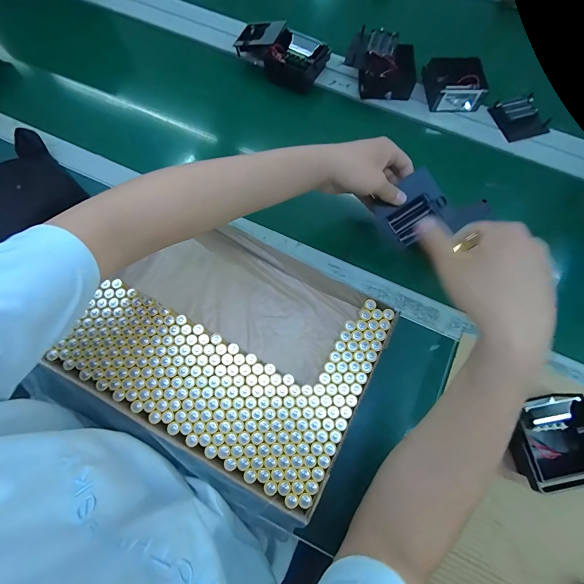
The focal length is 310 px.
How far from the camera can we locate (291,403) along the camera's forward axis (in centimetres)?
35.4

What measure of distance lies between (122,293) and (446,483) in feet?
1.326

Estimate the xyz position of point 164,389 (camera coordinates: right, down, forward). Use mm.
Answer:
(-146, 112, 360)

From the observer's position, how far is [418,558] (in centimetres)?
26.9

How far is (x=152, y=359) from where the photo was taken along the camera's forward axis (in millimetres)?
370

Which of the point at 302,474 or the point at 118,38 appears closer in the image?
the point at 302,474

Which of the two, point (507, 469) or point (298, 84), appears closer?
point (507, 469)

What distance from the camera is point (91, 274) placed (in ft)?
0.910

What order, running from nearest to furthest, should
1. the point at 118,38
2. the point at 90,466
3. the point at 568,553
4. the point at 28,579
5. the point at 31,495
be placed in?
1. the point at 28,579
2. the point at 31,495
3. the point at 90,466
4. the point at 568,553
5. the point at 118,38

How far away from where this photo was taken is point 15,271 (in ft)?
0.766

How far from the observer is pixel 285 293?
434 mm

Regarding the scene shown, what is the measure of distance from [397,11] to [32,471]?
3.528ft

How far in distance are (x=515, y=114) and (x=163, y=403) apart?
71.2 centimetres

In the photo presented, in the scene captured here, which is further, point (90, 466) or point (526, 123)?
point (526, 123)

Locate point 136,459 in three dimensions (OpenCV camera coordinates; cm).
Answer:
(-16.4, 17.7, 33.1)

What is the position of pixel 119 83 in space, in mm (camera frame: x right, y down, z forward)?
(-423, -512, 766)

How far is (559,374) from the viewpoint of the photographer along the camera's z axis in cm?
40.8

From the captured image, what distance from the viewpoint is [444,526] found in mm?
264

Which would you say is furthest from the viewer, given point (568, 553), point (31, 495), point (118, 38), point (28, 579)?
point (118, 38)

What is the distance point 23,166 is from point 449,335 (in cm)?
65.5

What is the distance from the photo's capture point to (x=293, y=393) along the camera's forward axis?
0.357 meters

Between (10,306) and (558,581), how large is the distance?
0.597 meters

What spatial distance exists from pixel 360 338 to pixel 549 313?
0.186 metres
